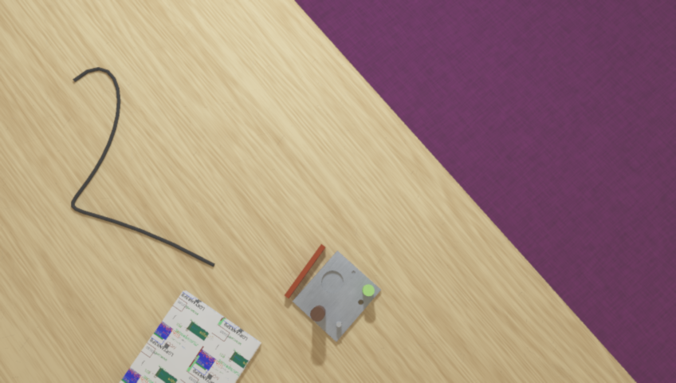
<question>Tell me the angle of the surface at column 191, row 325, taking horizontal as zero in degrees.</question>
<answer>0 degrees</answer>
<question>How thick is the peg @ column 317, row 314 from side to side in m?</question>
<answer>0.02 metres</answer>
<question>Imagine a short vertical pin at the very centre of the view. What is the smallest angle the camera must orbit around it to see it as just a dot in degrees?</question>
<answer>10 degrees</answer>
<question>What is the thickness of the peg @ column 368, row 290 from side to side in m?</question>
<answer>0.02 metres</answer>
